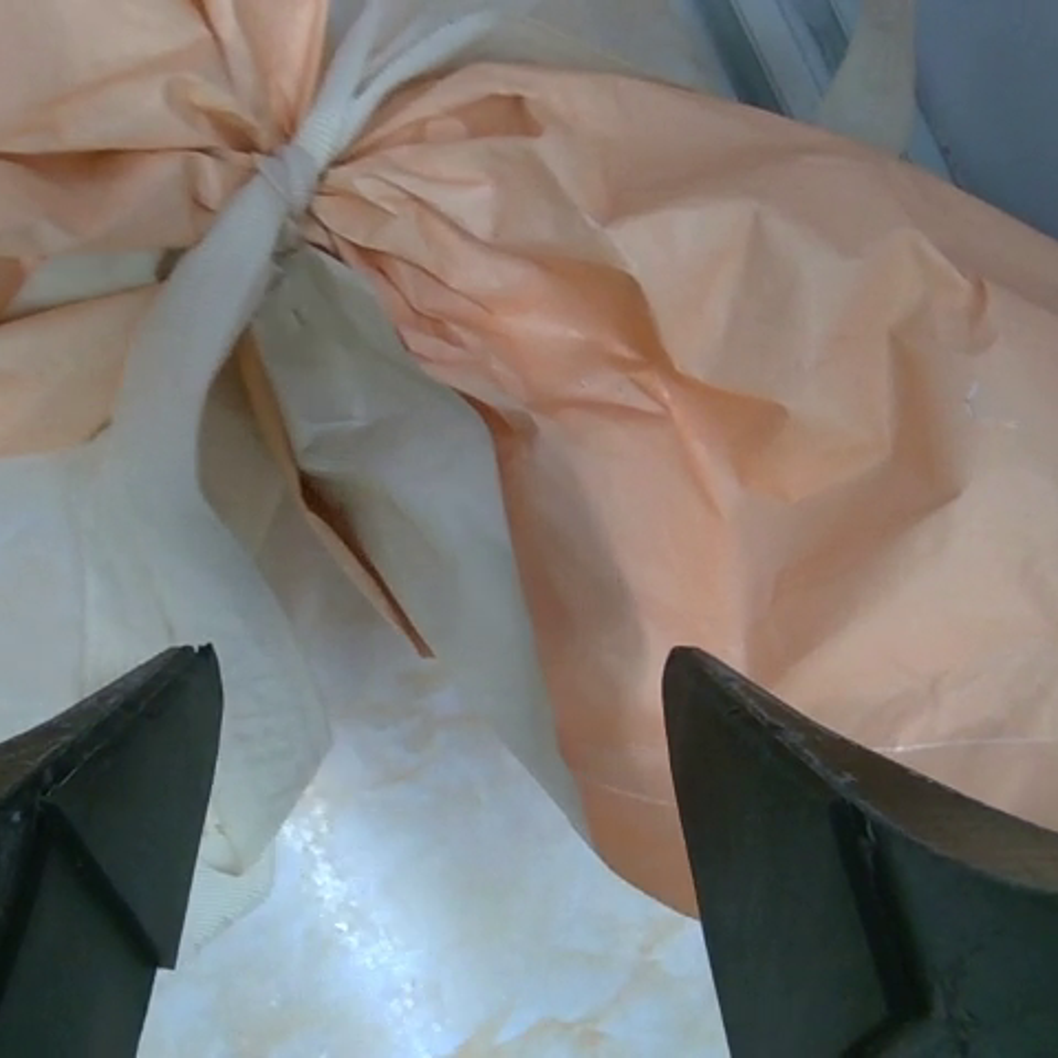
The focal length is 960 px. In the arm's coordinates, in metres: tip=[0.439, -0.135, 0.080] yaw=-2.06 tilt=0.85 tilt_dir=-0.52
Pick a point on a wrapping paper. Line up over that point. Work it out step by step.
Wrapping paper: at (895, 463)
Where the gripper would land: (432, 650)
Error right in the image ≈ 0.080 m
Error up in the image ≈ 0.033 m
Image right, in the arm's axes = (cos(yaw), sin(yaw)) = (cos(-2.06), sin(-2.06)) = (-0.470, -0.883)
Image up, in the arm's axes = (-sin(yaw), cos(yaw)) = (0.883, -0.470)
Move = error right · image right + error up · image up = 0.080 · (-0.470, -0.883) + 0.033 · (0.883, -0.470) = (-0.008, -0.086) m
Target = tip + move = (0.439, -0.135) + (-0.008, -0.086) = (0.431, -0.221) m
Distance to move = √((-0.008)² + (-0.086)²) = 0.086 m
Already lined up (within 0.02 m)? 0.086 ≥ 0.02, so no
